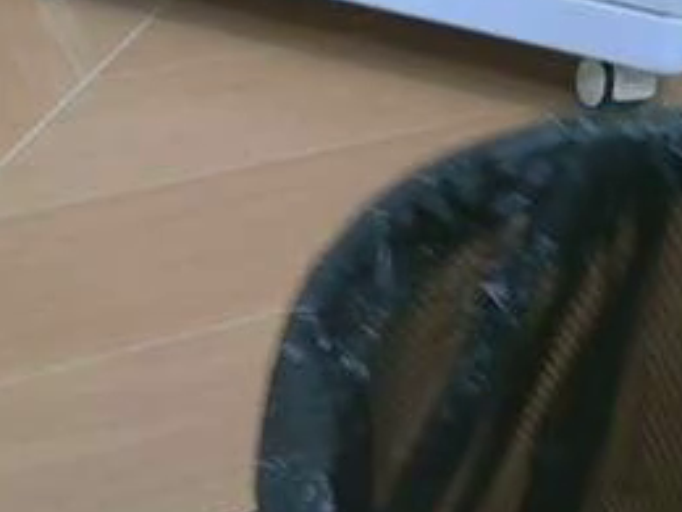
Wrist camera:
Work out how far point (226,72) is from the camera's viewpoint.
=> It's 80.6 centimeters away.
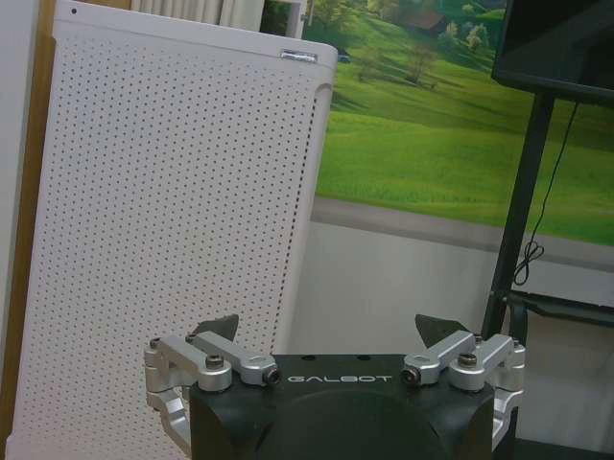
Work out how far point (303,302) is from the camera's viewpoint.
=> It's 129.4 centimeters away.
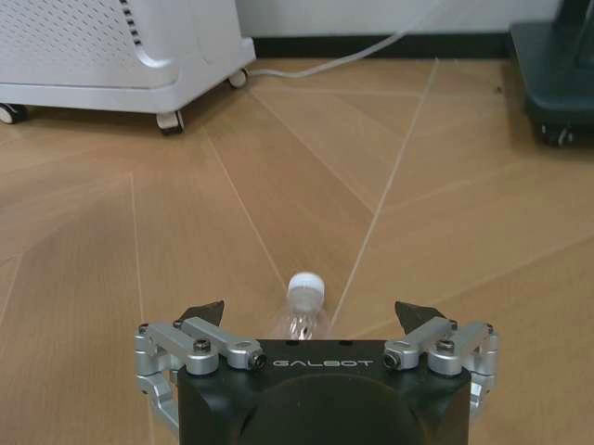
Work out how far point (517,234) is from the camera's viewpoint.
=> It's 39.3 centimeters away.
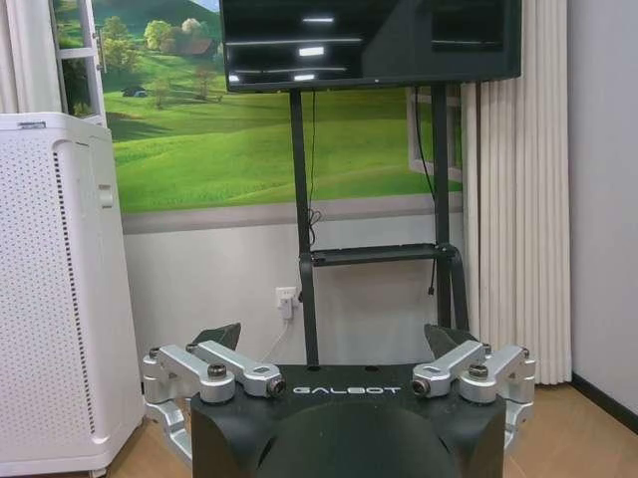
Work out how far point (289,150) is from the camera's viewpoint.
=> It's 152.2 centimeters away.
